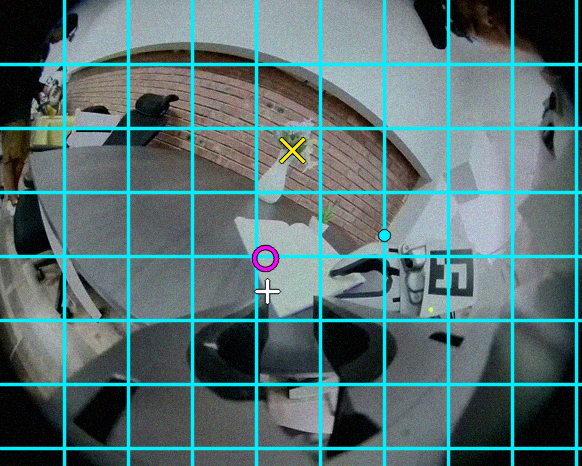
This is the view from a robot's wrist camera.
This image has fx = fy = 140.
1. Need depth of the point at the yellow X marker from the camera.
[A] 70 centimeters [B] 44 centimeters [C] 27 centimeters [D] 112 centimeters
[B]
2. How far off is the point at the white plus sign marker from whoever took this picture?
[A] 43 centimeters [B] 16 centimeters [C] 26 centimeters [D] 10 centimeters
[B]
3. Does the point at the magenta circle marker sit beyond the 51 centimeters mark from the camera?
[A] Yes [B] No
[B]
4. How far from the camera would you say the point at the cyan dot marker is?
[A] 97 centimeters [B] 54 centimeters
[A]
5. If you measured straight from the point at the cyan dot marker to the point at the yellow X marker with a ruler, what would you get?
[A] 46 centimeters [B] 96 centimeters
[B]
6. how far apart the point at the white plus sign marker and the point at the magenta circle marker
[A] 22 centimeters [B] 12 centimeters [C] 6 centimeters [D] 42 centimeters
[C]
